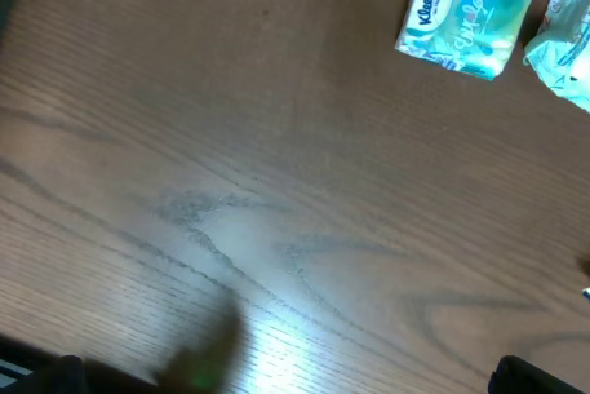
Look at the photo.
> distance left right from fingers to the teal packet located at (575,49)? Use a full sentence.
The lateral offset of the teal packet located at (575,49) from the gripper fingertips is 18.2cm right.
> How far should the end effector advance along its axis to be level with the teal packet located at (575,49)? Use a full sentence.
For the fingertips to be even with the teal packet located at (575,49), the arm must advance 21.2cm.
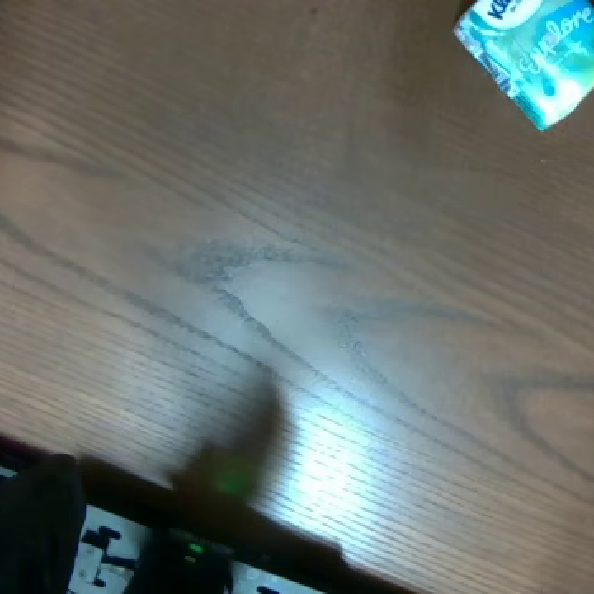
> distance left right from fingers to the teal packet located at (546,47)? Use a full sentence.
The lateral offset of the teal packet located at (546,47) from the gripper fingertips is 10.8cm right.
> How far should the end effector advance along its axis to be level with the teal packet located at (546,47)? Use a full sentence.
For the fingertips to be even with the teal packet located at (546,47), the arm must advance 22.7cm.
